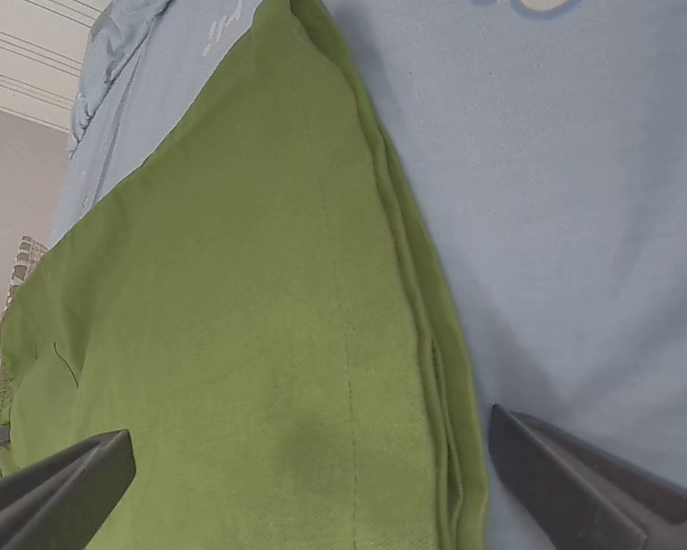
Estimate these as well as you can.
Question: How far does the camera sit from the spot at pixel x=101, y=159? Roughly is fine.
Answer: About 490 mm

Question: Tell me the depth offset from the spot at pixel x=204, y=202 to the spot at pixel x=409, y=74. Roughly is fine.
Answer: About -58 mm

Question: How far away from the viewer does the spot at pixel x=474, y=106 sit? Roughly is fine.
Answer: About 92 mm

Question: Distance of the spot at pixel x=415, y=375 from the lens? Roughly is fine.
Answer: About 86 mm

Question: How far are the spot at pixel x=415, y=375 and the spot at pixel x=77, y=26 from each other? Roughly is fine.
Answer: About 1750 mm

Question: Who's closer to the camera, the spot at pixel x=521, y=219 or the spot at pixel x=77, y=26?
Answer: The spot at pixel x=521, y=219

